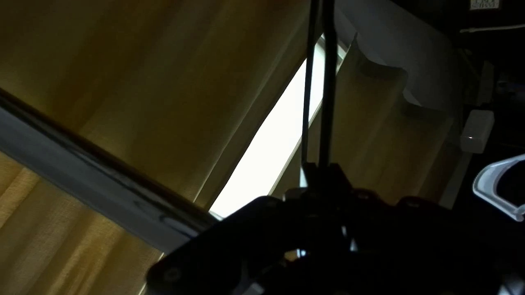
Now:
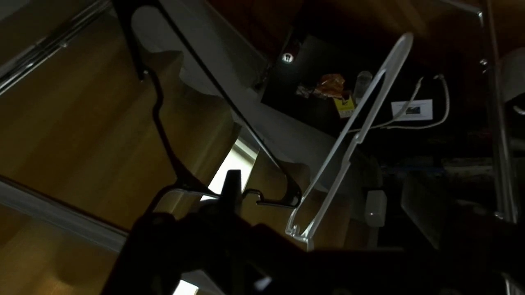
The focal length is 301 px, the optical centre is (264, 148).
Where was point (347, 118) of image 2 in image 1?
[481, 10]
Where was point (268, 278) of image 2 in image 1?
on the gripper
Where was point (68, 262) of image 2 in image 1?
[141, 160]
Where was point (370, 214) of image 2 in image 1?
[469, 137]
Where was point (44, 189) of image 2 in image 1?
[110, 78]
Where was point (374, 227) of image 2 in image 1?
[468, 152]
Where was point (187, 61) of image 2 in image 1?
out of view
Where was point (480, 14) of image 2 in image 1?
out of view
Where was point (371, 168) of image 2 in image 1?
[482, 81]
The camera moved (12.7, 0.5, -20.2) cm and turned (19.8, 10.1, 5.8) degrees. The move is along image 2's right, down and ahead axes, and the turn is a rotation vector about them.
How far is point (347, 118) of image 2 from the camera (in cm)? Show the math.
Same point in image 1: (481, 10)
Lens distortion: small
With the camera's turn undone = (481, 10) rotated by (-19.8, -10.1, -5.8) degrees = (386, 115)
Parallax in x = 386 - 347 = 39 px
Pixels from centre = 386 - 264 = 122 px
Depth = (focal length · move right - pixels from centre · move ahead) / parallax = (301 · 12.7 - 122 · (-20.2)) / 39 = (3822.7 - (-2464.4)) / 39 = 6287.1 / 39 = 161.2 cm
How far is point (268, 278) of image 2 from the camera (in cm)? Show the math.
Same point in image 1: it moves with the camera, so can't triangulate
Depth by eye ≈ 8.2 cm
